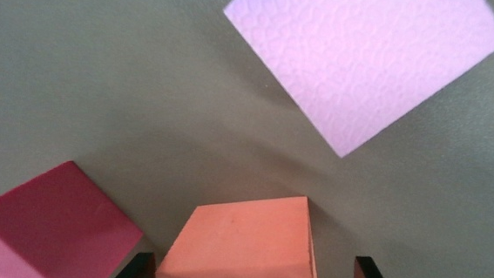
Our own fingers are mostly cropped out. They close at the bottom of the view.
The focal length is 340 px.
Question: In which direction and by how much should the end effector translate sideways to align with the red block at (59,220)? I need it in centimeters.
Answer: Left 9.4 cm

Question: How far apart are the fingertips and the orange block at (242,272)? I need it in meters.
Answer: Around 0.037 m

